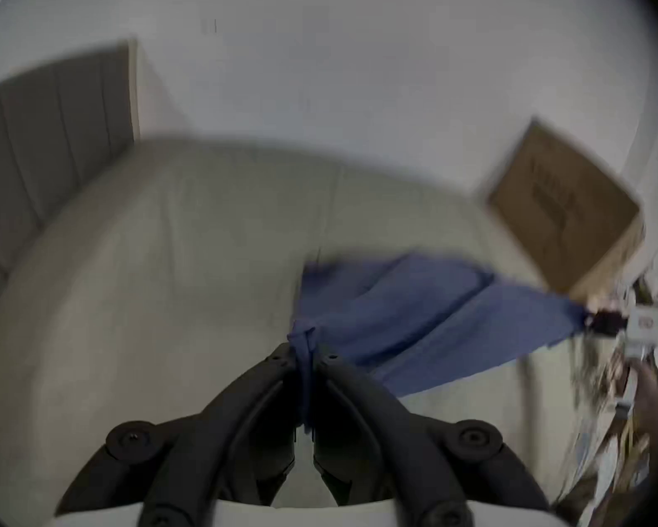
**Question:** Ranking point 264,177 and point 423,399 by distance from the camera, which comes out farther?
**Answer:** Point 264,177.

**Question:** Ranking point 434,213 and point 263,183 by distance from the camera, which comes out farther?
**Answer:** Point 434,213.

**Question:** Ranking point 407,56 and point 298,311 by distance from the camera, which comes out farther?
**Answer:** Point 407,56.

